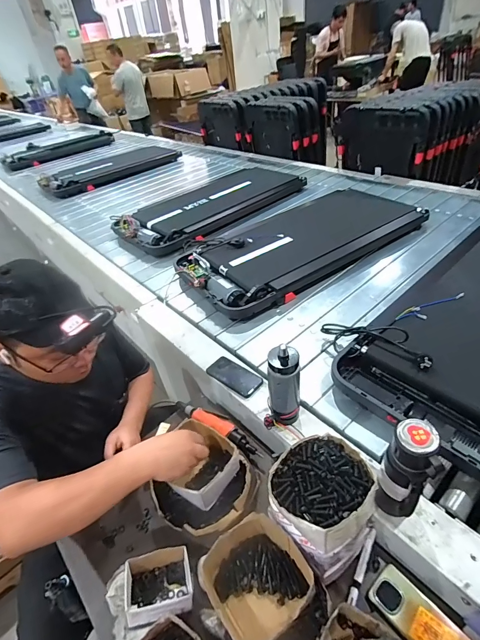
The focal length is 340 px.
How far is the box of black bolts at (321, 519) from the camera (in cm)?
60.7
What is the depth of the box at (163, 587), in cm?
64.8
